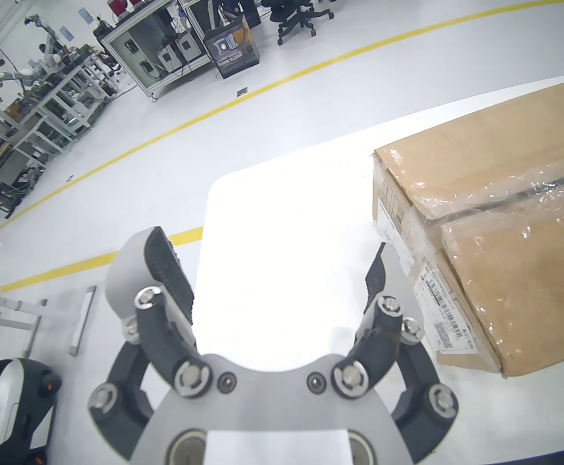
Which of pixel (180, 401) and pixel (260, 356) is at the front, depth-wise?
Of pixel (180, 401) and pixel (260, 356), the one in front from the camera's view is pixel (180, 401).
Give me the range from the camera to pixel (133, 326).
In this image, the depth of pixel (133, 326) is roughly 0.09 m.
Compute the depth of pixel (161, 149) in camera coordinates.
In this image, the depth of pixel (161, 149) is roughly 2.11 m.
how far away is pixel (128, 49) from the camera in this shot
The picture puts pixel (128, 49) at a depth of 2.42 m.
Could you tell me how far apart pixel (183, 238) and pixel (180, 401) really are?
In the real scene, pixel (183, 238) and pixel (180, 401) are separated by 1.48 m, point to point.
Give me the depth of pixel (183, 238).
The estimated depth of pixel (183, 238) from the camera is 1.42 m.
